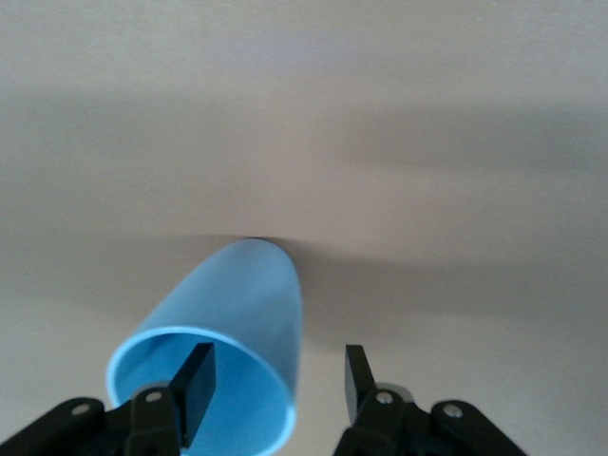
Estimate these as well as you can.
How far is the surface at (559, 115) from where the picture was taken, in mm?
I'd estimate 186 mm.
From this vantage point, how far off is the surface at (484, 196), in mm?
Roughly 207 mm.
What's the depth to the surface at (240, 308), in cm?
Roughly 15.2 cm from the viewpoint.
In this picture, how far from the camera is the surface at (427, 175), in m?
Somewhere near 0.205 m.
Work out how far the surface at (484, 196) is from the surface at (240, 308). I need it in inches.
Straight line: 5.8 in.
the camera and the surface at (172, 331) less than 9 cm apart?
no
